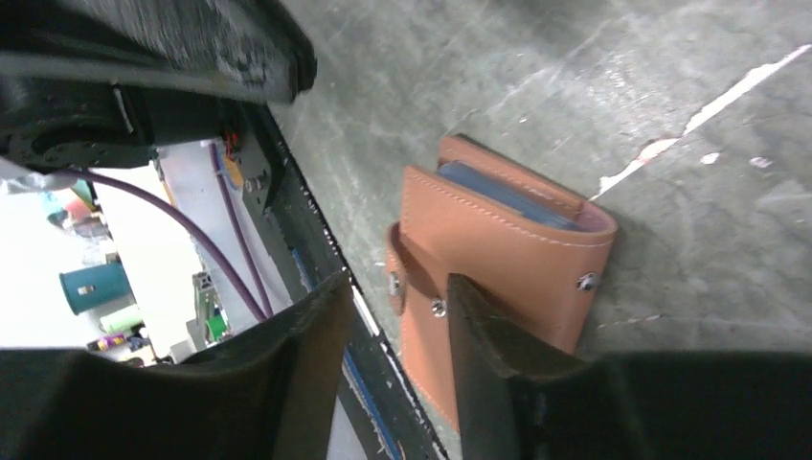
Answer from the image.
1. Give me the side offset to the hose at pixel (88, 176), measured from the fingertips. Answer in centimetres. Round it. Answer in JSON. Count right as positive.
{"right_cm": -23}
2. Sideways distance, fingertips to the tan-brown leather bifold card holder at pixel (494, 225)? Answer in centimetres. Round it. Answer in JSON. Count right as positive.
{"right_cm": 3}
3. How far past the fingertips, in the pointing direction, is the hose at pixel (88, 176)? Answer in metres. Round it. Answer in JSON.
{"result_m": 0.13}
